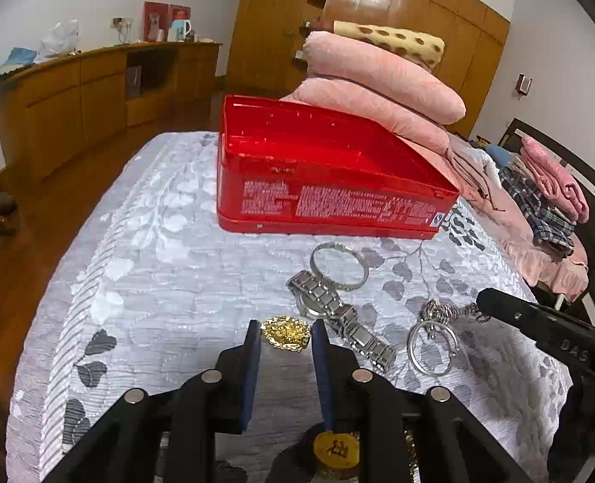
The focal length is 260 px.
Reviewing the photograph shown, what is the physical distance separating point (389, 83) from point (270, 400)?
3.193 feet

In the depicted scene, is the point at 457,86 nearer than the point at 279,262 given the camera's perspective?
No

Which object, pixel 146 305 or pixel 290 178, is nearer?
pixel 146 305

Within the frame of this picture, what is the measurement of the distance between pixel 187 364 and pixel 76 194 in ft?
4.055

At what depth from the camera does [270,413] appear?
0.113 meters

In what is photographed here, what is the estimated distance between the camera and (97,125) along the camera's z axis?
1086 mm

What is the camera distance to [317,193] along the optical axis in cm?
20.0

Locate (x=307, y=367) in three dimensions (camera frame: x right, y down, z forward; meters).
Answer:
(0.006, 0.073, 0.139)

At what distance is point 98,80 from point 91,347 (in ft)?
5.306

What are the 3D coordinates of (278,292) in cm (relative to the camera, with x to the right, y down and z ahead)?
(-1.3, 3.5, 17.5)

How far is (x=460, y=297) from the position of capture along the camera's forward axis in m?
0.219

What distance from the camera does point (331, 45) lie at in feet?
2.348

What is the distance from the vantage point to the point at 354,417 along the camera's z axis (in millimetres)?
62

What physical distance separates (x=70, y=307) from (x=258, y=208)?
157 mm

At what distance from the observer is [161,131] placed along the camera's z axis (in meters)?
1.456

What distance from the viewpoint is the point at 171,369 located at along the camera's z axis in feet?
0.380

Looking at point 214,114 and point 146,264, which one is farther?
point 214,114

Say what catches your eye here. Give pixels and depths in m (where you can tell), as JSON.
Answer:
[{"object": "open red tin", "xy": [328, 171], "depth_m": 0.188}, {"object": "ring pendant", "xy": [430, 348]}, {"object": "watch", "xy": [340, 315], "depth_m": 0.159}, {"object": "leaf-patterned bedspread", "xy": [158, 268], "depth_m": 0.162}]
